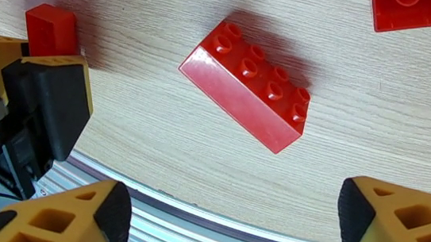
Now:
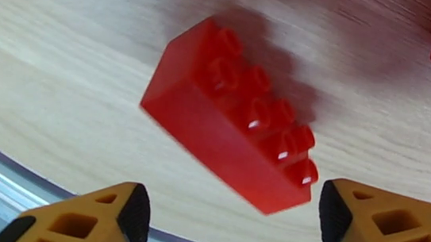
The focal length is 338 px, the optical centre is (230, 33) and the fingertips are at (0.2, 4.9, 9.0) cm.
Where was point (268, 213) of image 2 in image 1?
[276, 152]
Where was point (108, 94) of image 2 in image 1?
[173, 88]
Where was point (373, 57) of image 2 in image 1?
[334, 27]
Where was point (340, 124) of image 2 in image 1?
[330, 86]
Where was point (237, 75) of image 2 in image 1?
[232, 44]
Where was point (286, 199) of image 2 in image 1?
[285, 136]
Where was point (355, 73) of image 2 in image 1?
[326, 42]
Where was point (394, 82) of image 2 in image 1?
[358, 44]
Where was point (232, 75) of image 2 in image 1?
[227, 43]
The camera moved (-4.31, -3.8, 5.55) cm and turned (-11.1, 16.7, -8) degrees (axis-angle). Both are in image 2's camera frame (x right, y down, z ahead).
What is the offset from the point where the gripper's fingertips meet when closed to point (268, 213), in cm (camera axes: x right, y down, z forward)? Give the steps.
In image 1: (276, 152)
Lens distortion: too large to triangulate
Depth ≈ 10.4 cm
Right of the camera ≈ 1.3 cm
Down from the camera ≈ 6.3 cm
Offset = (right, down, depth) − fingertips = (1.3, 6.3, 10.4) − (0.2, 4.9, 9.0) = (1.1, 1.4, 1.4) cm
Between the fingers? no
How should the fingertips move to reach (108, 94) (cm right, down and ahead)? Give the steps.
In image 1: (173, 88)
Lens distortion: small
Corrected for the turn = (173, 88) rotated by (11.1, -16.7, 8) degrees = (61, 7)
Parallax in y = 7 − 94 = -87 px
Pixels from centre = 7 − 33 = -26 px
Depth = (focal length × move down − pixels from centre × move ahead) ÷ parallax = (338 × (-3.8) − (-26) × 5.55) ÷ (-87) = (-1284.4 − (-144.3)) ÷ (-87) = -1140.1 ÷ (-87) = 13.1 cm
Right of the camera ≈ -5.0 cm
Down from the camera ≈ 2.6 cm
Offset = (right, down, depth) − fingertips = (-5.0, 2.6, 13.1) − (0.2, 4.9, 9.0) = (-5.2, -2.3, 4.1) cm
Between the fingers? no
